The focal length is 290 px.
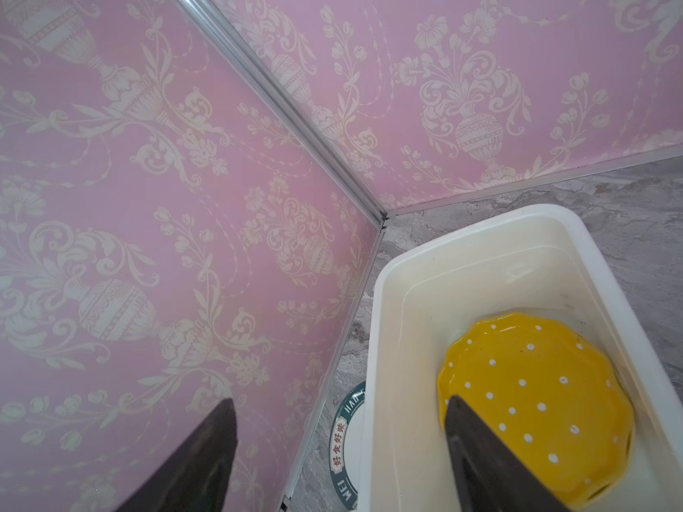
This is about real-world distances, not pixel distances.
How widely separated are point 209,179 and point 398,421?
1.576 ft

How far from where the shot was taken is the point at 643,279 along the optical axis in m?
0.357

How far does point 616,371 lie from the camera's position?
29.8 centimetres

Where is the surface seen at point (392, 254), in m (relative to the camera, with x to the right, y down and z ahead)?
(0.121, -0.003, 0.687)

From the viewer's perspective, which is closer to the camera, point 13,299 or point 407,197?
point 13,299

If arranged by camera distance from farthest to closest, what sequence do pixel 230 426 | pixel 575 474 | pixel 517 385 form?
pixel 517 385 > pixel 575 474 > pixel 230 426

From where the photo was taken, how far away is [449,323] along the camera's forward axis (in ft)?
1.443

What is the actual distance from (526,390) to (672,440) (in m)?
0.193

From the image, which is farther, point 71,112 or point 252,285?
point 252,285

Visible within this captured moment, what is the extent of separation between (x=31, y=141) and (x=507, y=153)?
74.6 centimetres

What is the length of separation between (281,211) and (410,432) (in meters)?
0.459

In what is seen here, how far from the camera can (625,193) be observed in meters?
0.422

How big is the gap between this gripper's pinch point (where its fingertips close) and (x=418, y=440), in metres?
0.300

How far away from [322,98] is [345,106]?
51 millimetres

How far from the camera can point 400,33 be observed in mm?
447

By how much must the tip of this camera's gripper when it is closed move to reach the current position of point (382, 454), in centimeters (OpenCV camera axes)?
(4.3, 13.6, 19.5)

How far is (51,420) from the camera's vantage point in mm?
379

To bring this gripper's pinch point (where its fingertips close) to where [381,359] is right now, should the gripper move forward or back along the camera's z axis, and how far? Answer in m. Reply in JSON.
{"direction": "forward", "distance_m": 0.243}

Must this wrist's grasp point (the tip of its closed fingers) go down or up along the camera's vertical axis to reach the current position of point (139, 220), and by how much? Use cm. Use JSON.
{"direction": "up", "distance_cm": 10.2}

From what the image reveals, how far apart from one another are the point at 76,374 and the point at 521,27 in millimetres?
753

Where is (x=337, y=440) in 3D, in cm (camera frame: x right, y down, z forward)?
(-0.8, 29.9, 50.4)

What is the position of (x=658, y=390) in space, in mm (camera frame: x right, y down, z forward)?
(196, 78, 181)

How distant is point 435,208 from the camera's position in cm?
67.0

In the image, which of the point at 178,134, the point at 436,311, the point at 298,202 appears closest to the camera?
the point at 436,311

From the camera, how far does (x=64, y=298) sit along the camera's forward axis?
393 mm

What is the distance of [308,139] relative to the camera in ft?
2.213

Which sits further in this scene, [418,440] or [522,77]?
[522,77]
